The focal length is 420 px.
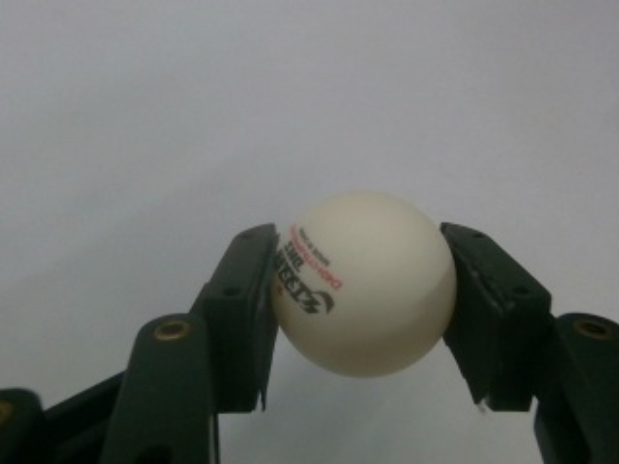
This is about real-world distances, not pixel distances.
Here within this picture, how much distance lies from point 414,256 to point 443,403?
131 millimetres

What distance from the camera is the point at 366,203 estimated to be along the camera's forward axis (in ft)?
0.25

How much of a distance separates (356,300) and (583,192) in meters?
0.24

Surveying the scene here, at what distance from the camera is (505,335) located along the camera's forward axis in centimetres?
6.2

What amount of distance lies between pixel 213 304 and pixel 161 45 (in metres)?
0.20

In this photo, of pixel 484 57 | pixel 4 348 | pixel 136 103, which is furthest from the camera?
pixel 484 57

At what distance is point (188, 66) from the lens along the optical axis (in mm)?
219

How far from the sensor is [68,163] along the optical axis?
0.18m

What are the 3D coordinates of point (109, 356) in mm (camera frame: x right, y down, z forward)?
(-74, 46, 156)

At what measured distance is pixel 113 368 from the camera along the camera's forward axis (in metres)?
0.15

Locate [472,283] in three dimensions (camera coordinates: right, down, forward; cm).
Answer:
(2.8, 0.9, 7.1)

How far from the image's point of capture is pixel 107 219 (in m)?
0.18

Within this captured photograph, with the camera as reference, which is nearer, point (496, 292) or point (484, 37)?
point (496, 292)

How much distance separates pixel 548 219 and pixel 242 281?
0.22 meters

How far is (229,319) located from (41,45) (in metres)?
0.21

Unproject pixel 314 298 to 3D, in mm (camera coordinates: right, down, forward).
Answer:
(1, 11, 71)

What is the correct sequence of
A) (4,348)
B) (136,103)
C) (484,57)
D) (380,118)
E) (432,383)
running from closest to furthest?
1. (4,348)
2. (432,383)
3. (136,103)
4. (380,118)
5. (484,57)

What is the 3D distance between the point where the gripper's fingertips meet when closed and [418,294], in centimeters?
4.4

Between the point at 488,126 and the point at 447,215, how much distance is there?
0.07m

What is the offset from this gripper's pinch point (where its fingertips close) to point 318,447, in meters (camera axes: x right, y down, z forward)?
(-0.008, 0.075, 0.046)

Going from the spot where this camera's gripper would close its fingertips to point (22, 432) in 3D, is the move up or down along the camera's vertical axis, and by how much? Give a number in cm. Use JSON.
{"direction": "down", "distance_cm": 1.8}

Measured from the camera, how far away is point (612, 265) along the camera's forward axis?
227 mm

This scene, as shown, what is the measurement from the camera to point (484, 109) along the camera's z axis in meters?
0.26

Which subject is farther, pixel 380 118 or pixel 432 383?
pixel 380 118

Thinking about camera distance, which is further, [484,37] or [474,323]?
[484,37]

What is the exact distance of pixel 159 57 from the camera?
218 mm

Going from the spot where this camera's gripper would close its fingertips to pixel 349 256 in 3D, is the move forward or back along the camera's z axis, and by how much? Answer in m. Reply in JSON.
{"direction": "back", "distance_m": 0.043}
